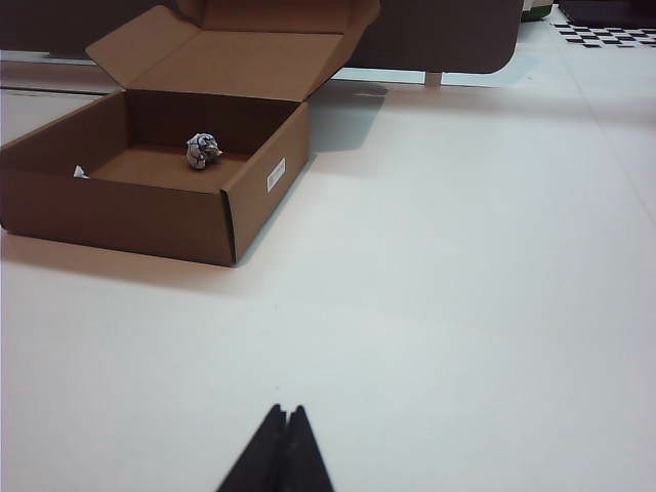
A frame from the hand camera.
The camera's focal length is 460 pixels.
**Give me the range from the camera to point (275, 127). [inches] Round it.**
19

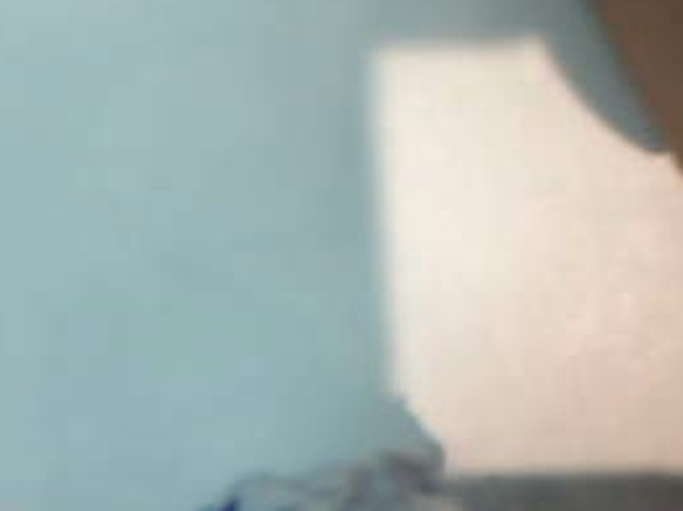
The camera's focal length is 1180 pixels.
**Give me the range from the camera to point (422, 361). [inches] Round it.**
4

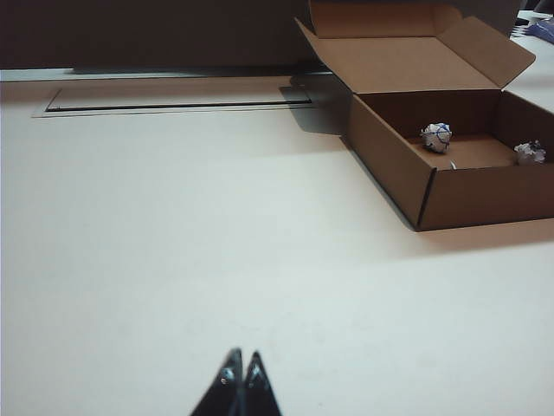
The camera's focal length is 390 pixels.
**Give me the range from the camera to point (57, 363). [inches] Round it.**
9

